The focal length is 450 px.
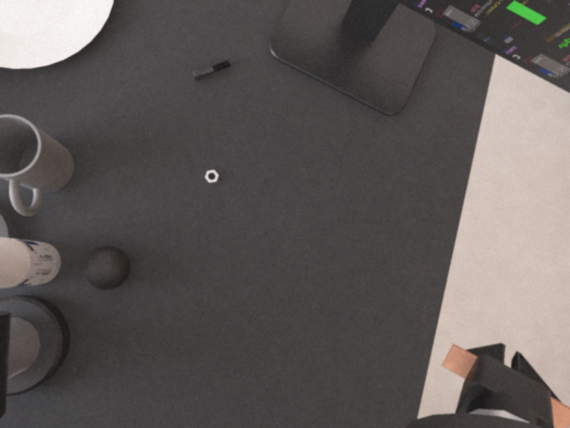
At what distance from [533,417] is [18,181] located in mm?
540

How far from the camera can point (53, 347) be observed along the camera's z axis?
54.4 centimetres

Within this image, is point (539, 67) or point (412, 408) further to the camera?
point (412, 408)

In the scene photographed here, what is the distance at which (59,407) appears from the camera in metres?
0.570

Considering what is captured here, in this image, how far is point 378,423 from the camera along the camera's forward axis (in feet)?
2.026

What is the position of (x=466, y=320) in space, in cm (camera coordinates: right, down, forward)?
(55.6, 32.7, 139.3)

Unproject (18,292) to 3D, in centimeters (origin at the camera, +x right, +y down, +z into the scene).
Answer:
(-34.0, 9.9, 57.8)

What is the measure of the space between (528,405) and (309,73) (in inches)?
19.17

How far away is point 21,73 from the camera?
0.609m

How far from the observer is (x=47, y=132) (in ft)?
1.984

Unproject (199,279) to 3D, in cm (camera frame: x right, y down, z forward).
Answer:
(-11.5, 8.8, 60.9)

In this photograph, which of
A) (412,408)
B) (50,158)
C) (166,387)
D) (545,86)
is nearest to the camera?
(50,158)

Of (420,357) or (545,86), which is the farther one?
(545,86)

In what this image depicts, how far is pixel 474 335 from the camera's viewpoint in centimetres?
139.1

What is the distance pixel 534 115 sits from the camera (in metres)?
1.500

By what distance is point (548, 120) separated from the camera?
4.938 ft

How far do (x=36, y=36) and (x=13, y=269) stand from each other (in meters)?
0.333

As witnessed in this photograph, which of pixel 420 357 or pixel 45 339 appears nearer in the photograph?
pixel 45 339

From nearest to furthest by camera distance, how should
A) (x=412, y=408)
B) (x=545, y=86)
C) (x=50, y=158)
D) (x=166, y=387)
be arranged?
(x=50, y=158) < (x=166, y=387) < (x=412, y=408) < (x=545, y=86)

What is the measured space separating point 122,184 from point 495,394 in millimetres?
495

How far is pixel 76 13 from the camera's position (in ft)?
2.036

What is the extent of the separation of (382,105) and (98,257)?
436 millimetres

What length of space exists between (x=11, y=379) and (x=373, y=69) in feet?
2.038
